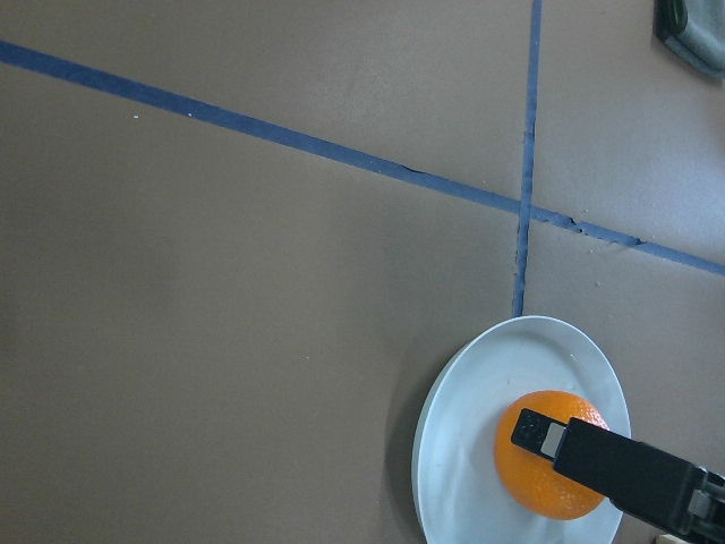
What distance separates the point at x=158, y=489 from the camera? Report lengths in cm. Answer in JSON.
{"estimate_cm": 25.4}
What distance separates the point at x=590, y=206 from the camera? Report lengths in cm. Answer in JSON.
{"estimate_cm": 41.6}
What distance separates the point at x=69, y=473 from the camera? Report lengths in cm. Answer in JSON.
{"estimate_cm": 23.7}
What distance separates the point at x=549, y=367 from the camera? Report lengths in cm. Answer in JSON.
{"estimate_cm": 37.8}
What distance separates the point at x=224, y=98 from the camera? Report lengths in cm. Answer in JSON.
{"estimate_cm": 28.2}
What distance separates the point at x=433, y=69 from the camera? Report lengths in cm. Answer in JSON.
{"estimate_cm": 35.1}
